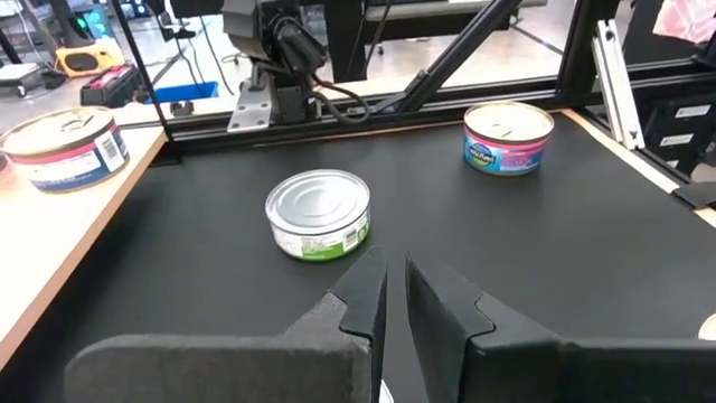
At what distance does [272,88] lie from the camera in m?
0.431

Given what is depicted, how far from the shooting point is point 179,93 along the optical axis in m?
2.088

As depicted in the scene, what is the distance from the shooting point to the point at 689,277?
25.3cm

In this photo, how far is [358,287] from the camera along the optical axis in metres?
0.078

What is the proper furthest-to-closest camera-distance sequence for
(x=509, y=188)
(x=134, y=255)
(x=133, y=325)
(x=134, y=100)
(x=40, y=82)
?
(x=40, y=82), (x=134, y=100), (x=509, y=188), (x=134, y=255), (x=133, y=325)

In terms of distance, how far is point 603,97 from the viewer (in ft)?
1.389

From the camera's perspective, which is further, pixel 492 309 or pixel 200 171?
pixel 200 171

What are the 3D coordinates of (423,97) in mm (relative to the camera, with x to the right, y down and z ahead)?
(82, -139, 471)

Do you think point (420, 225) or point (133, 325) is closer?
point (133, 325)

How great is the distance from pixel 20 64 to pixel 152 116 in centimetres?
399.3

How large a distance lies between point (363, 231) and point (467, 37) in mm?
313

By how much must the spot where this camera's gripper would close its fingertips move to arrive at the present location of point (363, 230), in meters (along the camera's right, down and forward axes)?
(-0.008, 0.001, 0.185)

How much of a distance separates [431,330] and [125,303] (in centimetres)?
27.2

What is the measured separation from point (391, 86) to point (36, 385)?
0.520 meters

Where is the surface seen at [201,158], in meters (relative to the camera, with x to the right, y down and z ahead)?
(-0.190, -0.056, 0.433)

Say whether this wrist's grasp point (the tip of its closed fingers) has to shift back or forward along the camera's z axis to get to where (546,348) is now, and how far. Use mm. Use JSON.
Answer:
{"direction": "back", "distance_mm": 71}

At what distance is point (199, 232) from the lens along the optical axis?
327 mm

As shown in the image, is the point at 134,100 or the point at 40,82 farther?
the point at 40,82

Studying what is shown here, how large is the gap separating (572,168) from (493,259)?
0.543 ft

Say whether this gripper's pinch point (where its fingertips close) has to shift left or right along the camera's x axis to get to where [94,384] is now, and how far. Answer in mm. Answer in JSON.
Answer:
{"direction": "left", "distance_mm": 37}

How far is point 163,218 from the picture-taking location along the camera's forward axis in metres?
0.347

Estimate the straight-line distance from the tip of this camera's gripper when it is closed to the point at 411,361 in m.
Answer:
0.134

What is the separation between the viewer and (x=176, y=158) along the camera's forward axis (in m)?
0.428

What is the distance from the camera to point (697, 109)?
0.497 metres

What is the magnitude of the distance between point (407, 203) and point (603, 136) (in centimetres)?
26.1

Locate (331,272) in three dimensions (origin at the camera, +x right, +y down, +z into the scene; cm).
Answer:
(-2.2, 5.2, 28.0)

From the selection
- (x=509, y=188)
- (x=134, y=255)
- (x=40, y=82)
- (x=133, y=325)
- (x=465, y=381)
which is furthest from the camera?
(x=40, y=82)
